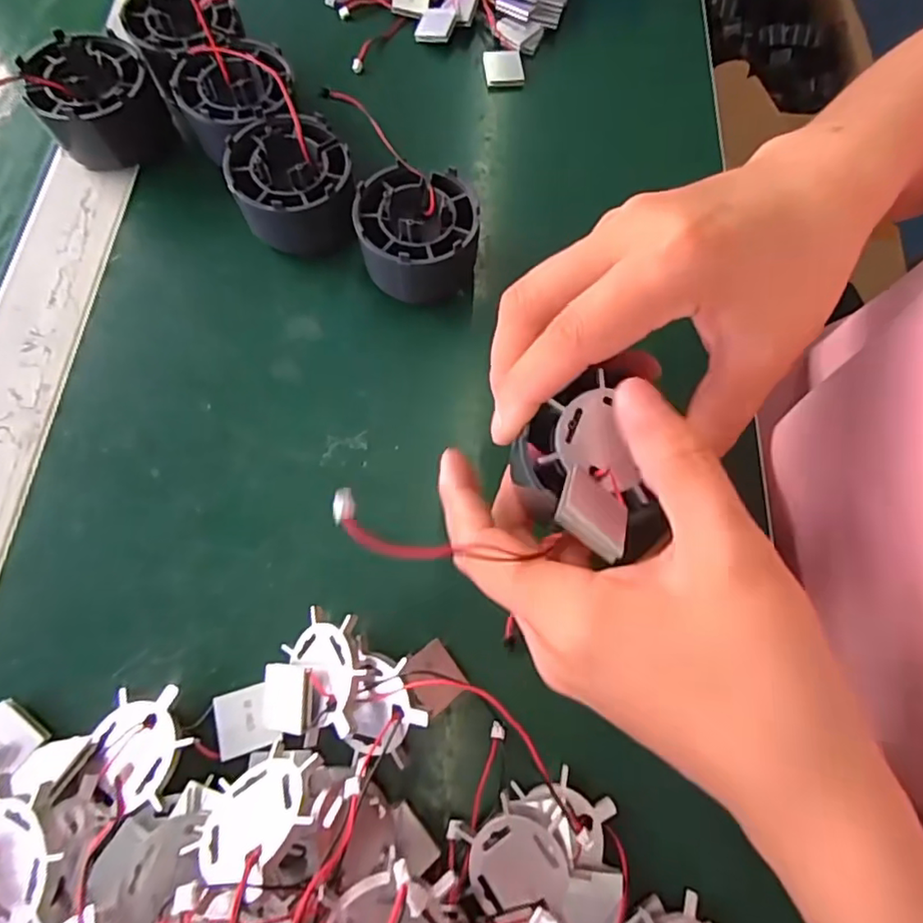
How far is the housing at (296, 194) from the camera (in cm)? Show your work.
Edges: (287, 114), (287, 255)
True span ~ 6.3 cm
Apparent span = 255 - 114 = 141 px
Focal length ~ 590 px
Depth = focal length * true span / apparent span = 590 * 6.3 / 141 = 26.4 cm
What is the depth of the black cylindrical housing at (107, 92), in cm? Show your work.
Edges: (55, 31), (151, 162)
True span ~ 7.6 cm
Apparent span = sqrt((151 - 55)**2 + (162 - 31)**2) = 162 px
Depth = focal length * true span / apparent span = 590 * 7.6 / 162 = 27.7 cm
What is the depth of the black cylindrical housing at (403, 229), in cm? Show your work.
Edges: (402, 166), (402, 303)
True span ~ 6.0 cm
Apparent span = 303 - 166 = 137 px
Depth = focal length * true span / apparent span = 590 * 6.0 / 137 = 25.8 cm
